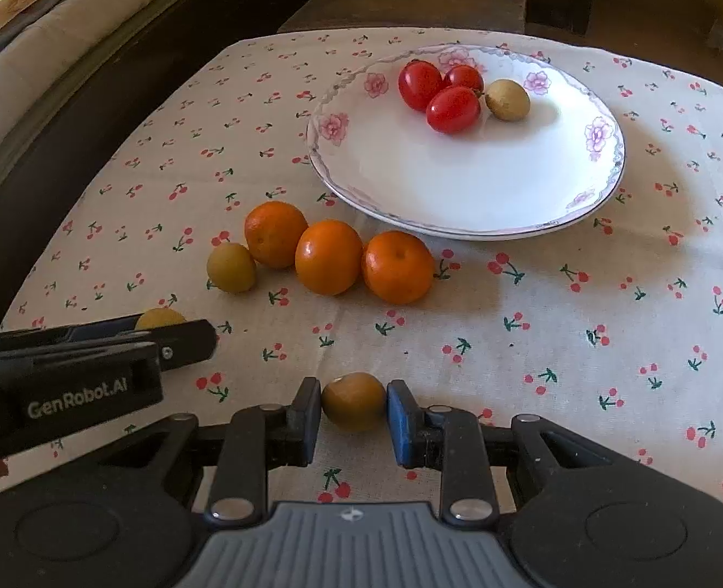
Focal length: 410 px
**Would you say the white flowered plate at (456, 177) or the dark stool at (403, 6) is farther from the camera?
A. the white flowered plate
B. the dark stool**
B

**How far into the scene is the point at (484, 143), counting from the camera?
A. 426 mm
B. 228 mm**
B

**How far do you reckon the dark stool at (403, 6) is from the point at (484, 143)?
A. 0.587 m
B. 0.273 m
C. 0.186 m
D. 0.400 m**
B

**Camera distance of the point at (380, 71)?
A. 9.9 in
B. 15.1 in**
A

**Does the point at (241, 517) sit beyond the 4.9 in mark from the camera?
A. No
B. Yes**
A

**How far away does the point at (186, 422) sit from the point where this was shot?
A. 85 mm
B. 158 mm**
A

